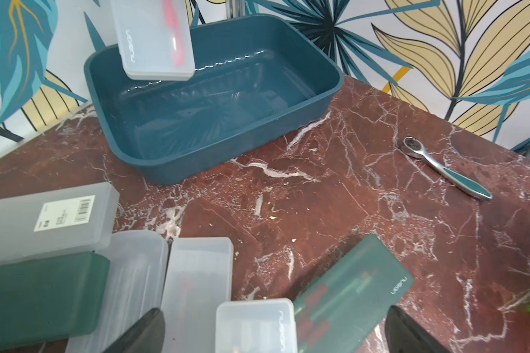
(1) Does the distance from the fingertips to the green case at (34, 301), in a straight line, come to more than 10 cm? Reply YES or NO.
Solution: YES
(2) Assuming the fingertips can cover 40 cm in a straight line, is the barcode sticker too far for them to reach? Reply YES or NO.
Solution: NO
